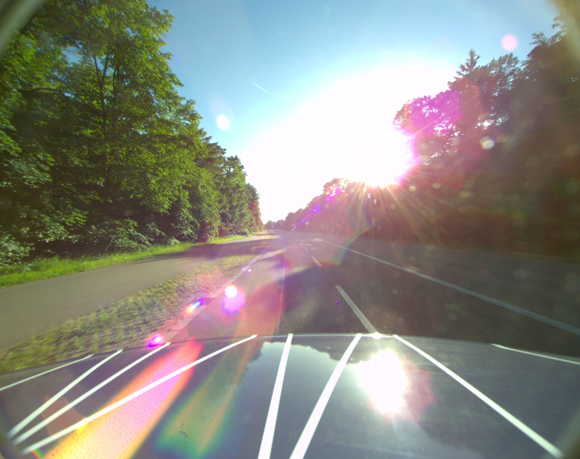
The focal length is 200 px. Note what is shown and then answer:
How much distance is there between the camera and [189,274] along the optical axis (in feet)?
25.7

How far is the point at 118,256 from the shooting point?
10.9m

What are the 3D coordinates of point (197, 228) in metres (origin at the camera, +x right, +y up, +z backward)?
(-9.36, 0.34, -20.41)

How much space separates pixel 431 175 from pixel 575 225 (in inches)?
505

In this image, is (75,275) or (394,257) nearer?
(75,275)

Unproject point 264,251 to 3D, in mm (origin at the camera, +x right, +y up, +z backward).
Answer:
(-2059, -1530, -15886)

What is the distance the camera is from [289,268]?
8.50 metres

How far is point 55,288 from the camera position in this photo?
19.4 feet

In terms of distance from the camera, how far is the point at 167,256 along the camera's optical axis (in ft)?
42.9

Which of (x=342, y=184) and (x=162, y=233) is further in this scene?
(x=342, y=184)

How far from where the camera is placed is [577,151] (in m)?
11.5

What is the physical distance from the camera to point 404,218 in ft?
80.0

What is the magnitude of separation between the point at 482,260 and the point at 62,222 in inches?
702

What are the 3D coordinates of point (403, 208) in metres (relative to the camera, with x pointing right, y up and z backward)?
(14.13, 2.94, -25.53)

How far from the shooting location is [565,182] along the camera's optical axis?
11.0 m

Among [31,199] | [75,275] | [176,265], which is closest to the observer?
[31,199]

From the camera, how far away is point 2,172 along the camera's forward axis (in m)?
5.63

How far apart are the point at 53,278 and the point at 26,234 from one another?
1.57 m

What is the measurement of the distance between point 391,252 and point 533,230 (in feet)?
29.4

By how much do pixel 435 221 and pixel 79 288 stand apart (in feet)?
90.5

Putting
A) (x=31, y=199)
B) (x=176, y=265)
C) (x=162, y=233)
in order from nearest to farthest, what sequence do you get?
(x=31, y=199) → (x=176, y=265) → (x=162, y=233)

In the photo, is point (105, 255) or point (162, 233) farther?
point (162, 233)

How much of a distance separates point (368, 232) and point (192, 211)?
104 feet
